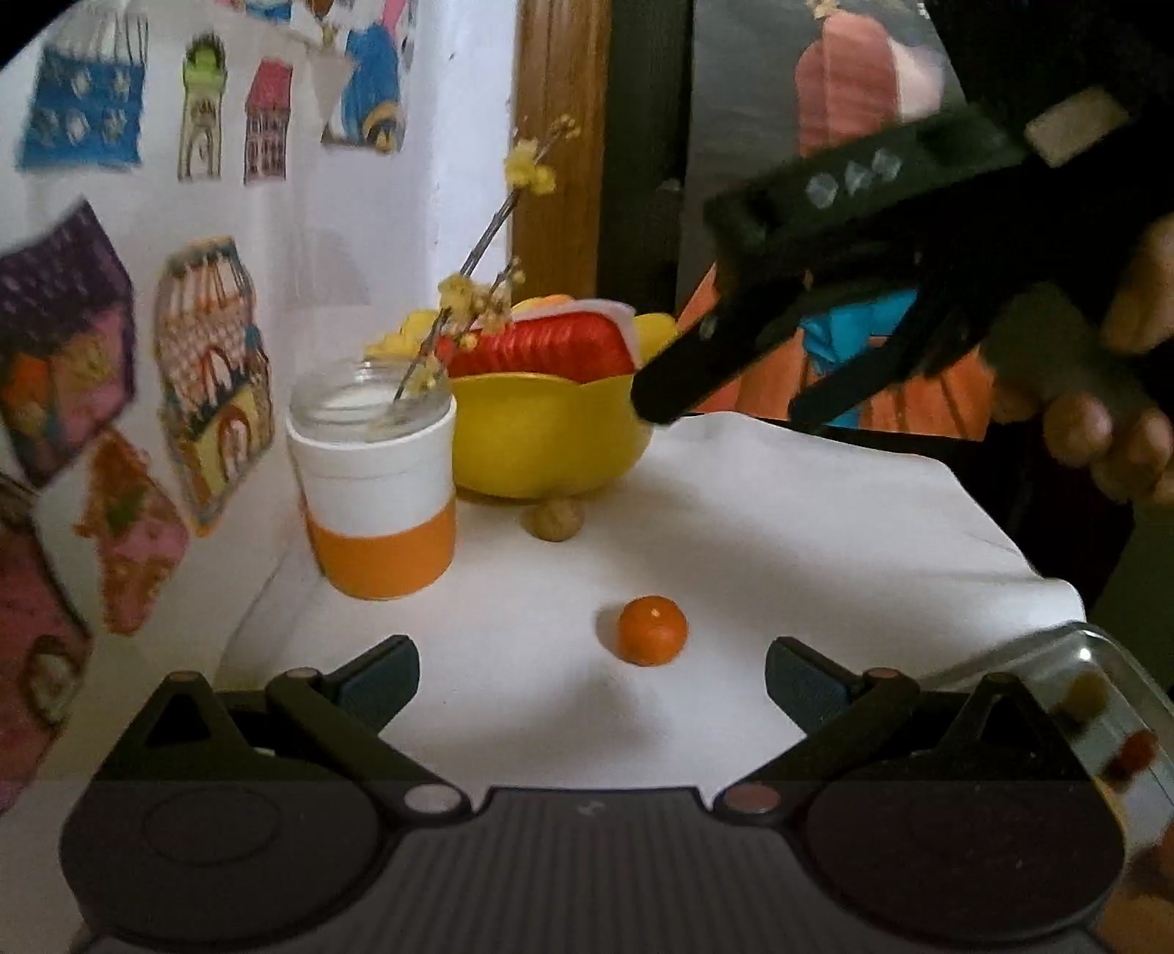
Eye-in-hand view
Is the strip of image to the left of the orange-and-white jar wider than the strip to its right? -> No
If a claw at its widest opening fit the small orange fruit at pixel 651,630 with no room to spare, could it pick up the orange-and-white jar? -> No
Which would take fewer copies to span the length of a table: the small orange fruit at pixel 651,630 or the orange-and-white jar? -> The orange-and-white jar
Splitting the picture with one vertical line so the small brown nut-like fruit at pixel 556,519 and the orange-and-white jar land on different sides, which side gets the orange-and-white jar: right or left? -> Left
